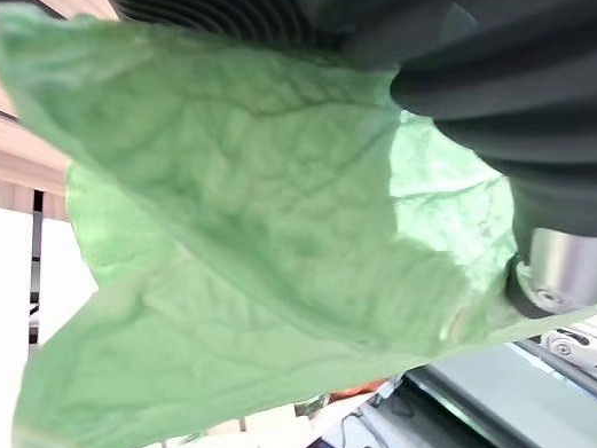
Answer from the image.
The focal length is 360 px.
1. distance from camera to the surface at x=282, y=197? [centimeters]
About 8.0 centimeters from the camera.
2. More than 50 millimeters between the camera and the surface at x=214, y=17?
yes
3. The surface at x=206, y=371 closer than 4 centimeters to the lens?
no
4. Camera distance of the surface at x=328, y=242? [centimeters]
Somewhere near 8.3 centimeters.
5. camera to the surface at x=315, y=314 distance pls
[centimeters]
I'd estimate 8.5 centimeters.
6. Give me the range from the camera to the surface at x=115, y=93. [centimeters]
It's about 7.5 centimeters away.
